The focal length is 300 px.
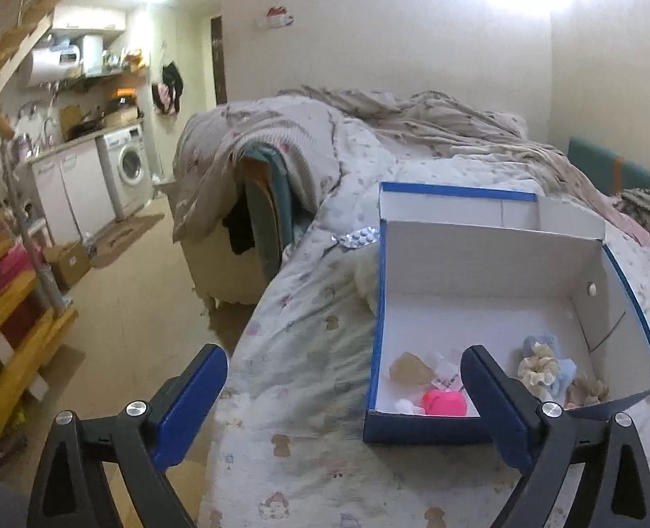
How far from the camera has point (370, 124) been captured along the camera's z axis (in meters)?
1.47

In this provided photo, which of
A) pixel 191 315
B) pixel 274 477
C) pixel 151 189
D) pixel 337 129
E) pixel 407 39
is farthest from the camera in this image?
pixel 151 189

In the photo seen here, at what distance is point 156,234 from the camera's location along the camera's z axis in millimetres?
1918

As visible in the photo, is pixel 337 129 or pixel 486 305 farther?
pixel 337 129

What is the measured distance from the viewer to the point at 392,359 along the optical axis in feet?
1.12

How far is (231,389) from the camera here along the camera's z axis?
0.35m

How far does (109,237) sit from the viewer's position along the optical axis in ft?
6.49

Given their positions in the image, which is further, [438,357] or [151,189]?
[151,189]

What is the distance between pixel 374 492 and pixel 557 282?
384 millimetres

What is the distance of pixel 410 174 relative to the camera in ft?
3.09

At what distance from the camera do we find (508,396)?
6.8 cm

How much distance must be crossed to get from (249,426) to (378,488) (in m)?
0.15

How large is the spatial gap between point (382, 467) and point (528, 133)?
6.721 feet

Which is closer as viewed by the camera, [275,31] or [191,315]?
[191,315]

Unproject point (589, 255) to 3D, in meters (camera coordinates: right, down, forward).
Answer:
(0.382, -0.012, 0.301)

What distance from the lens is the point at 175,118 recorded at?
276.2 centimetres

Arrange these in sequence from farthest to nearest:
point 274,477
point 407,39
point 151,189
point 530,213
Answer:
point 151,189, point 407,39, point 530,213, point 274,477

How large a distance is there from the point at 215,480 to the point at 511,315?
428 mm

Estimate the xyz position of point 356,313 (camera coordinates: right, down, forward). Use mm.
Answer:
(47, 75, 439)

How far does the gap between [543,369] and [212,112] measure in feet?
3.33

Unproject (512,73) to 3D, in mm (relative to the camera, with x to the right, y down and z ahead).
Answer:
(1141, -1193, 1274)

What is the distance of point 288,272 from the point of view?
20.13 inches

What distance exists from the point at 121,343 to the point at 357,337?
115.8cm
